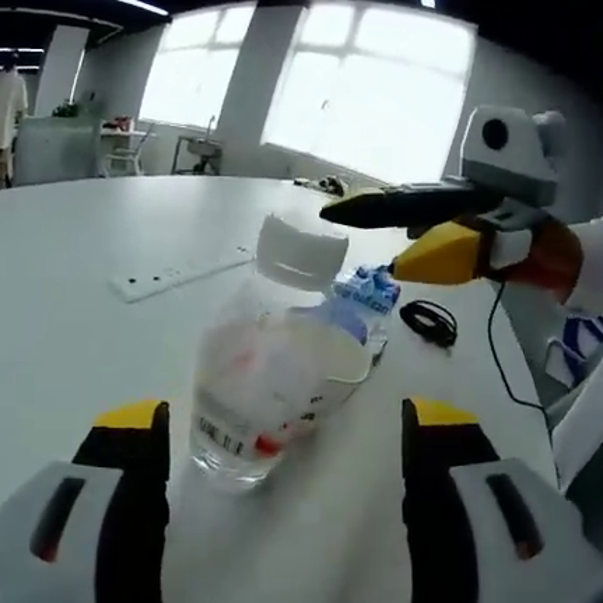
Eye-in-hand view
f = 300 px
Q1. Wiping the photo from its right edge toward its left edge, which gets reached sooner, the bottle at x=259, y=364 or the white power strip?
A1. The bottle

Q2. If this photo were flipped vertically, which side of the white power strip would the bottle at x=259, y=364 appear on, left or right?
A2. Right

Q3. Does the white power strip miss out on being the less distant of it and the bottle at x=259, y=364 from the lens?
A3. Yes

Q4. To bring the camera into contact with one of the white power strip or the bottle at x=259, y=364, which needs more travel?
A4. The white power strip

